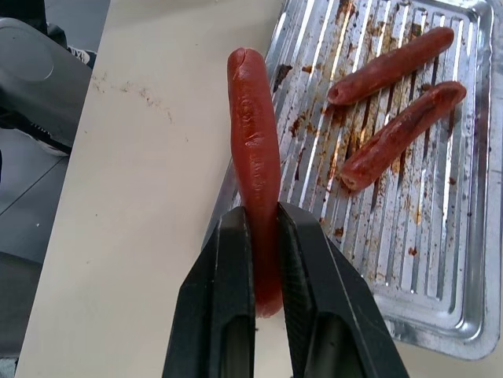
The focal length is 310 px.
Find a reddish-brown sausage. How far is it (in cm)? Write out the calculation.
Pixel: (254, 137)
Endpoints: (242, 48), (274, 313)
Apparent size = √((274 − 242)² + (313 − 48)²) = 267 px
True size ≈ 8.8 cm
Depth = focal length × true size / apparent size = 310 × 8.8 / 267 = 10.2 cm
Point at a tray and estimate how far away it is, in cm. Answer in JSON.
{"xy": [420, 232], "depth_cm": 16.5}
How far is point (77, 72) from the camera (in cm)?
35.3
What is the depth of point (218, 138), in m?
0.177
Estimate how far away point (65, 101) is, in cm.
34.7
